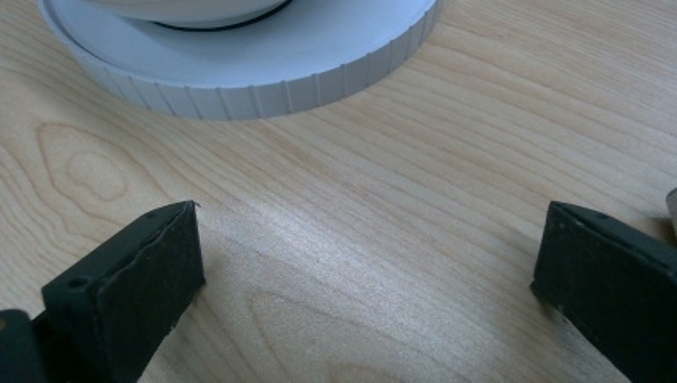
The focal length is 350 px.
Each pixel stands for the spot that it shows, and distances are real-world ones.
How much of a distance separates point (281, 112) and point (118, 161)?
55 millimetres

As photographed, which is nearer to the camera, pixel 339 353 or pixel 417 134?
pixel 339 353

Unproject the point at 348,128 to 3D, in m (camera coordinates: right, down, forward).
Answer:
(0.004, -0.021, 0.118)

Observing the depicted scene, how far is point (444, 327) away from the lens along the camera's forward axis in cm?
8.9

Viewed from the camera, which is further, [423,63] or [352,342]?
[423,63]

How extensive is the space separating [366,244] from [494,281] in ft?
0.118

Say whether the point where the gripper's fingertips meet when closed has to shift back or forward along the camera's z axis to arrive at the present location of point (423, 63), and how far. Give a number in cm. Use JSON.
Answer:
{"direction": "forward", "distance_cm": 1.9}

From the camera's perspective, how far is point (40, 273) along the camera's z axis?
9.6cm

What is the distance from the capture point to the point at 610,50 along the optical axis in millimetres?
134

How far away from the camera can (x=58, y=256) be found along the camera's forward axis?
0.098 m

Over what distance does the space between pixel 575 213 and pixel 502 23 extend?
103mm

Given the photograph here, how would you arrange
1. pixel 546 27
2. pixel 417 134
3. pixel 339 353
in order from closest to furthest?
pixel 339 353 < pixel 417 134 < pixel 546 27

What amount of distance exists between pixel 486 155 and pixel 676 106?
2.90 inches

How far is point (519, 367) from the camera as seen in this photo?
0.085 metres

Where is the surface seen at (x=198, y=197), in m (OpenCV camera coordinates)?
(-0.043, 0.002, 0.106)

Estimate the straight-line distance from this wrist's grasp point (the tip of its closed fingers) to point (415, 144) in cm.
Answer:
2.8

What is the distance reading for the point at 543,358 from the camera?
8.6 cm

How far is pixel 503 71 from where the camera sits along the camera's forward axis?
0.426ft

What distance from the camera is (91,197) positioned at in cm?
10.7

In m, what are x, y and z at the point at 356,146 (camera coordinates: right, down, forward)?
(0.006, -0.015, 0.115)

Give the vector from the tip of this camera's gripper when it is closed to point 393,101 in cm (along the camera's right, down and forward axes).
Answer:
(1.1, -3.8, 1.1)

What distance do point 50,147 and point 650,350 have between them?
165mm

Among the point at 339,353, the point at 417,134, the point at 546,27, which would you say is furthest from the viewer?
the point at 546,27

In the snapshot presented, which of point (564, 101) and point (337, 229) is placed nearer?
point (337, 229)

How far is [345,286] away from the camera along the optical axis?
9.4 cm

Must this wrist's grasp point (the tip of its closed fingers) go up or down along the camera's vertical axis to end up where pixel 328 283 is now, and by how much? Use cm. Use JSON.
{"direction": "down", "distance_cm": 1.9}
